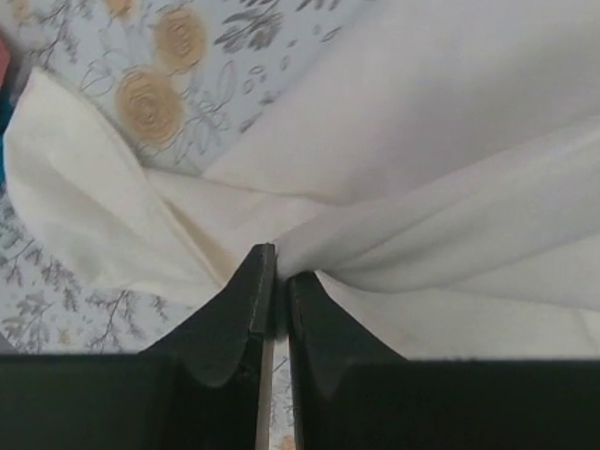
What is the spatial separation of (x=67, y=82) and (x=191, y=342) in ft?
0.809

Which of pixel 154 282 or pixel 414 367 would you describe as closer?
pixel 414 367

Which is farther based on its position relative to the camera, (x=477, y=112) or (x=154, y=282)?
(x=154, y=282)

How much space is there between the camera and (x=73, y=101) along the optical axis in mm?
283

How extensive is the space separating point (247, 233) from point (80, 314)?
0.177 metres

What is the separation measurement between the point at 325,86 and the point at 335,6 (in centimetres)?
3.3

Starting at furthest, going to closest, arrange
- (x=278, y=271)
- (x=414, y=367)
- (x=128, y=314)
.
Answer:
(x=128, y=314) > (x=278, y=271) > (x=414, y=367)

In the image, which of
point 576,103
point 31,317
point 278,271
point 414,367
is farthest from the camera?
point 31,317

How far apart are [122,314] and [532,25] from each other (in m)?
0.277

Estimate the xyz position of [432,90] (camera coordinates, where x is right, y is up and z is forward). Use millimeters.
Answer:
(45, 46, 187)

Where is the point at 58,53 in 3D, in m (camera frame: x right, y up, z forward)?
(-0.127, 0.090, 0.279)

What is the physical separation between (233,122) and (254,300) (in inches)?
6.44

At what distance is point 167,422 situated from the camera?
0.034m

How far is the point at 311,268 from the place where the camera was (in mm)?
126

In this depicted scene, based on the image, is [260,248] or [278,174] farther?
[278,174]

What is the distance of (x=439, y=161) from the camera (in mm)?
196

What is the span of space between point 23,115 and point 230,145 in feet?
0.399

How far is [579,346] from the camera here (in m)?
0.218

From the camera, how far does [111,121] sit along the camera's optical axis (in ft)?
0.927

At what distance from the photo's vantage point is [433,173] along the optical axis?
19.9 cm

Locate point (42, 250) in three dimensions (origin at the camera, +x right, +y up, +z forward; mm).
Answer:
(-165, -16, 348)

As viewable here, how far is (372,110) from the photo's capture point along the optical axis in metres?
0.202

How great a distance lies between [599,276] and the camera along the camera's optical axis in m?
0.177
